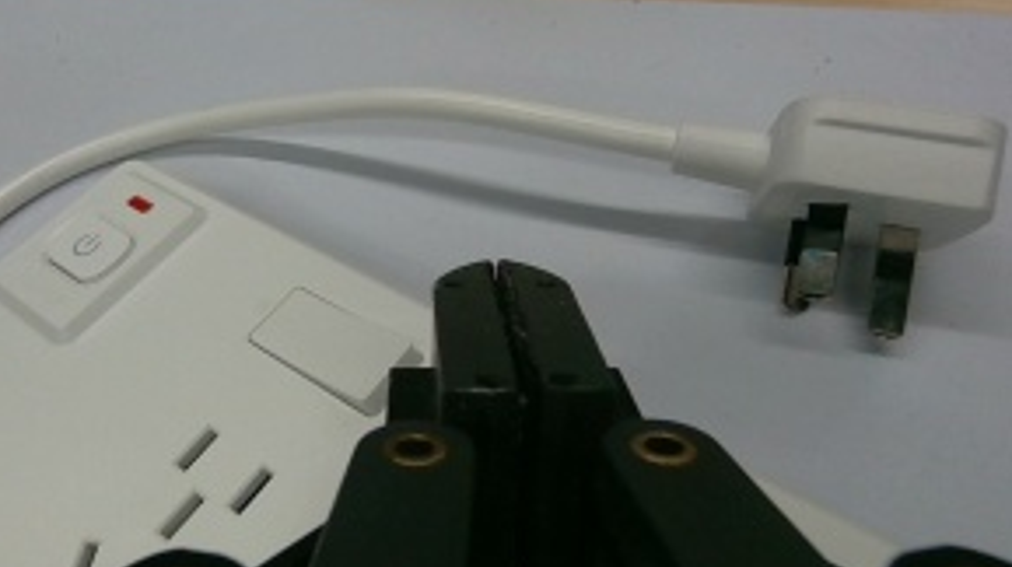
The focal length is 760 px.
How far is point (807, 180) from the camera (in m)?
0.130
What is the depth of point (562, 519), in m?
0.078
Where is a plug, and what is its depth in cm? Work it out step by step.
Position in the image: (866, 173)
Edges: (819, 297), (845, 99)
Apparent span = sqrt((845 - 819)^2 + (297 - 99)^2) = 200 px
Physical span ≈ 3.5 cm
Distance from the camera = focal length * physical span / apparent span = 760 * 3.5 / 200 = 13.3 cm
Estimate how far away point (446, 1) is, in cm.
23.7
